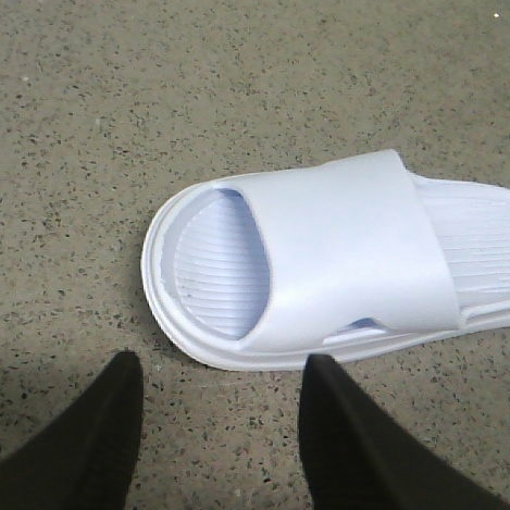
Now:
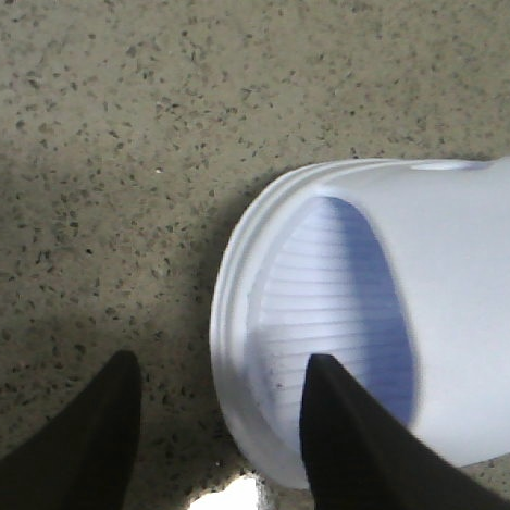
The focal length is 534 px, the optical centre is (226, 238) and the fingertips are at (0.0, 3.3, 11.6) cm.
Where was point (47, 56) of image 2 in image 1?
[42, 125]
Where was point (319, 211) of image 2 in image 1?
[219, 202]
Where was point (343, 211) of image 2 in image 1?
[233, 199]
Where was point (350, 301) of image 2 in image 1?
[240, 250]
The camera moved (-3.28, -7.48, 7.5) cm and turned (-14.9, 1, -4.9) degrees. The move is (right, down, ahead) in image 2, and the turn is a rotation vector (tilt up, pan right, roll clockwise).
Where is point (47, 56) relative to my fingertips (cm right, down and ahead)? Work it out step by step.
Match in image 1: (42, 125)
Lens distortion: small
Without the rotation = (42, 125) rotated by (14.9, -1, 4.9) degrees = (30, -52)
Parallax in y = -52 - 56 = -108 px
Pixels from centre = -52 - 238 = -290 px
Depth = (focal length × move down - pixels from centre × move ahead) / parallax = (534 × (-7.48) - (-290) × 7.5) / (-108) = (-3994.32 - (-2175)) / (-108) = -1819.32 / (-108) = 16.8 cm
Right of the camera = (x - centre x) × depth / focal length = (47 - 226) × 16.8 / 534 = -5.6 cm
Down from the camera = (y - centre y) × depth / focal length = (56 - 238) × 16.8 / 534 = -5.7 cm
Offset = (right, down, depth) - fingertips = (-5.6, -5.7, 16.8) - (0.0, 3.3, 11.6) = (-5.6, -9.0, 5.2) cm
Would the fingertips close on that exact spot? no
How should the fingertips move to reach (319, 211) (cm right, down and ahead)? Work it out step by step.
Match in image 1: (219, 202)
Lens distortion: small
Without the rotation = (219, 202) rotated by (14.9, -1, 4.9) degrees = (218, 56)
Parallax in y = 56 - 211 = -155 px
Pixels from centre = 56 - 238 = -182 px
Depth = (focal length × move down - pixels from centre × move ahead) / parallax = (534 × (-7.48) - (-182) × 7.5) / (-155) = (-3994.32 - (-1365)) / (-155) = -2629.32 / (-155) = 17.0 cm
Right of the camera = (x - centre x) × depth / focal length = (319 - 226) × 17.0 / 534 = 3.0 cm
Down from the camera = (y - centre y) × depth / focal length = (211 - 238) × 17.0 / 534 = -0.9 cm
Offset = (right, down, depth) - fingertips = (3.0, -0.9, 17.0) - (0.0, 3.3, 11.6) = (3.0, -4.2, 5.4) cm
Would the fingertips close on that exact spot? no
